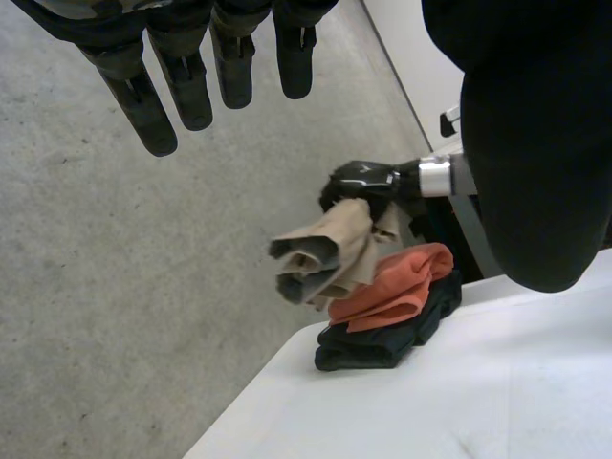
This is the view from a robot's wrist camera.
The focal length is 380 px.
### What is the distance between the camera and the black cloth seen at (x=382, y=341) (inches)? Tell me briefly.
It's roughly 23 in from the lens.

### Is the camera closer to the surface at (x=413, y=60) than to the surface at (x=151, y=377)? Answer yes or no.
No

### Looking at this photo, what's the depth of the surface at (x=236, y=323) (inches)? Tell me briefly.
That's 34 in.

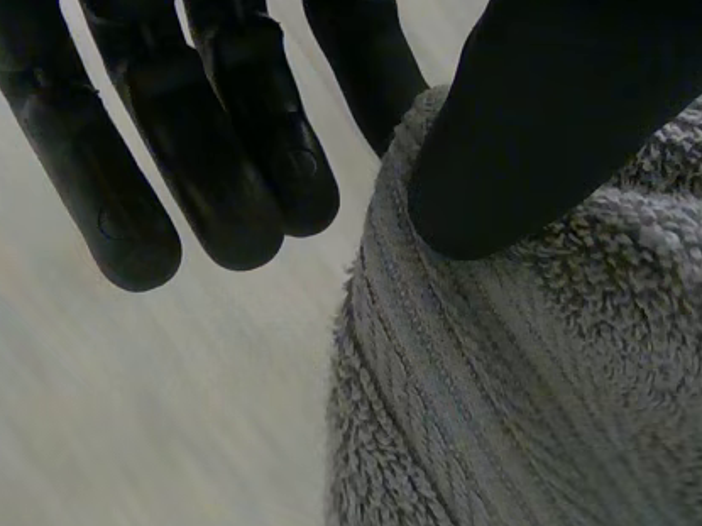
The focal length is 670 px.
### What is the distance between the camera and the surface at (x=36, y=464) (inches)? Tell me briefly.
It's roughly 19 in from the lens.

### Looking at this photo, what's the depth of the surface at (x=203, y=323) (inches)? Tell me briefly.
That's 20 in.

